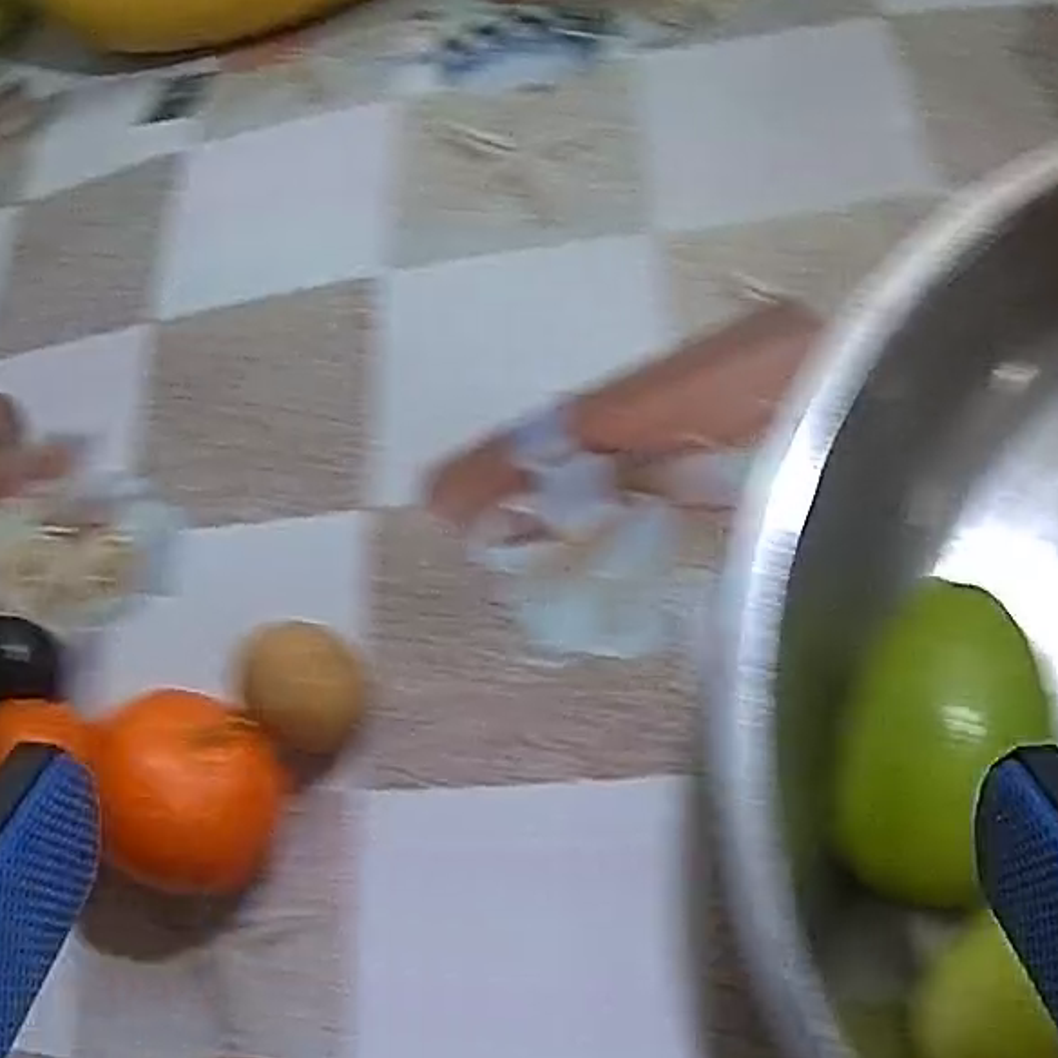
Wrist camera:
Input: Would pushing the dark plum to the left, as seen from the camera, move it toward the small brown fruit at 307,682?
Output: No.
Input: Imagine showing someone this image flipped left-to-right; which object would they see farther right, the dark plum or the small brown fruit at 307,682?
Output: The dark plum.
